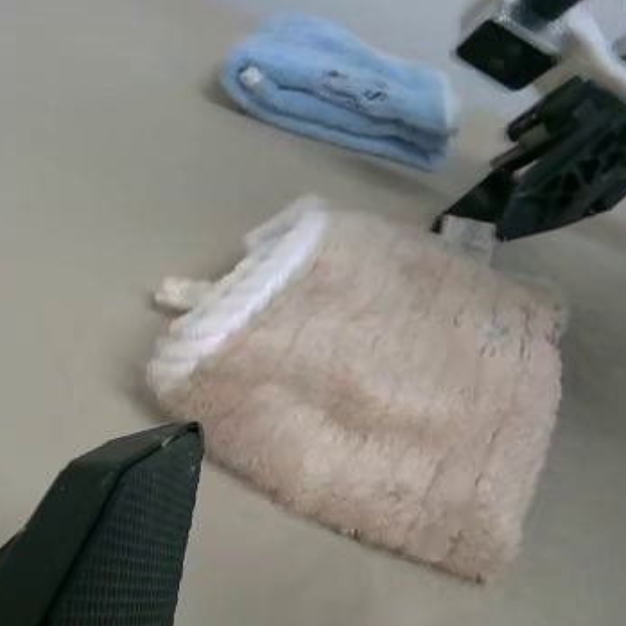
Q1. How long is the light-blue cloth physically, in mm? Don't use digits.
A1. one hundred thirty-two millimetres

